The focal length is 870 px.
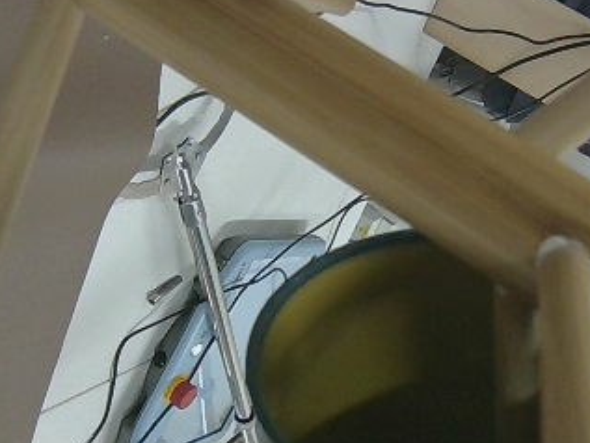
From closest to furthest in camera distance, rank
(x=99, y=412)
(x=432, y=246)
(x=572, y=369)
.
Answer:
(x=572, y=369) < (x=432, y=246) < (x=99, y=412)

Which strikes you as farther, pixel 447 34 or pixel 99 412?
pixel 447 34

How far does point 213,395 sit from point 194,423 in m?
0.042

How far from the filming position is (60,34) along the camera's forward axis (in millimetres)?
191

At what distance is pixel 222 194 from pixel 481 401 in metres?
0.642

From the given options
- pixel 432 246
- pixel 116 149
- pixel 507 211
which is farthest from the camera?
pixel 116 149

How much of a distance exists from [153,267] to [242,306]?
17.2 centimetres

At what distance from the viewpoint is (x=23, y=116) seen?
0.608 ft

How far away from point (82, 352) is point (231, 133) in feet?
0.765

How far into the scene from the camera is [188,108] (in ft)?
2.244

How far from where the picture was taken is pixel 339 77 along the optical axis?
166 millimetres

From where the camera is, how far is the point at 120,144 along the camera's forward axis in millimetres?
464

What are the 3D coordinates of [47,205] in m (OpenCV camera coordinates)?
(-0.122, -0.007, 0.442)

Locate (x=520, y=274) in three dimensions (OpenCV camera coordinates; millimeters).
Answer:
(39, 9, 147)

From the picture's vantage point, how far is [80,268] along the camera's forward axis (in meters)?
0.497

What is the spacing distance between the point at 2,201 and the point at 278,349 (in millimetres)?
65

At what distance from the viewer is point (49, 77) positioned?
0.623 ft

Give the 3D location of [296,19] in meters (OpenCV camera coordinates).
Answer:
(0.001, -0.040, 0.175)

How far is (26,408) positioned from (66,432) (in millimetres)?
319

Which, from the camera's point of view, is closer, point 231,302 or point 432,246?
point 432,246

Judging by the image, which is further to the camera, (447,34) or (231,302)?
(447,34)

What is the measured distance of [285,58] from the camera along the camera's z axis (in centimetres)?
17.0

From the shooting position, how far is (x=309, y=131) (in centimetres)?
16.7
